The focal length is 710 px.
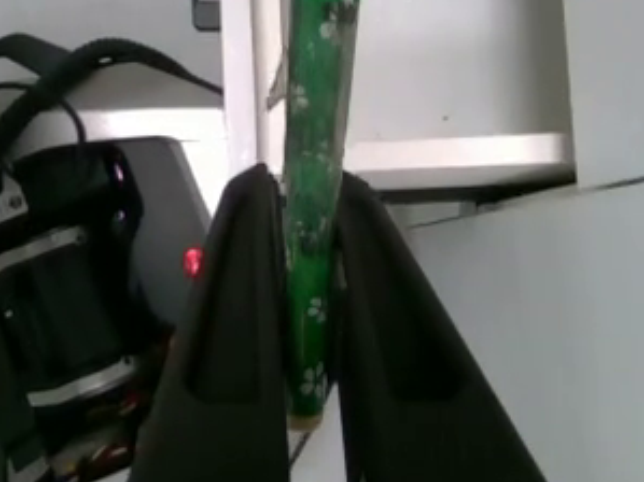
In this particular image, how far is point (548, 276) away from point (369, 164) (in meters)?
0.125

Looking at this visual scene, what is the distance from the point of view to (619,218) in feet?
1.148

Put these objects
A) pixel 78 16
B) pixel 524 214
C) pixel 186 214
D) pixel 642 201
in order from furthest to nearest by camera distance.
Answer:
pixel 78 16
pixel 186 214
pixel 524 214
pixel 642 201

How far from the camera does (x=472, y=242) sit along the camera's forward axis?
1.879 feet

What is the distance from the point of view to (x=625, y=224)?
1.128 feet

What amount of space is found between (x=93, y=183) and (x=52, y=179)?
0.043 metres

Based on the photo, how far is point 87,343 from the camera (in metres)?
0.719

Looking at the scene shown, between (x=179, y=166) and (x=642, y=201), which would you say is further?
(x=179, y=166)

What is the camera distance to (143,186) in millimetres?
694

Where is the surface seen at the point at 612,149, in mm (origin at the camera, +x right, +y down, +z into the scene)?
(139, -45, 353)

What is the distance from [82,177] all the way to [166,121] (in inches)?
4.36

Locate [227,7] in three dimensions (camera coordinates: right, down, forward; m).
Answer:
(-0.054, -0.130, 0.380)

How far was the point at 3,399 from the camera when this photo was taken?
325mm

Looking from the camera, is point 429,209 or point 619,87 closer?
point 619,87

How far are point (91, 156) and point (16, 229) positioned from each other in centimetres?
11.5

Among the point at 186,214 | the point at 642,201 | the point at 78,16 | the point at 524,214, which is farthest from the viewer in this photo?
the point at 78,16

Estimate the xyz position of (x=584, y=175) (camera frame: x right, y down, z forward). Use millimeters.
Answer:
(137, -35, 383)

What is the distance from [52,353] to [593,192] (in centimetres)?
55.7

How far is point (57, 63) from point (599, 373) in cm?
58.9

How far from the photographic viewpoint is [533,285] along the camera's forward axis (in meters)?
0.455

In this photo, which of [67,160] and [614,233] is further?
[67,160]

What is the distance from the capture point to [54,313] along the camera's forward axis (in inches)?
28.08

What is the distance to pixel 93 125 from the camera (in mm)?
685
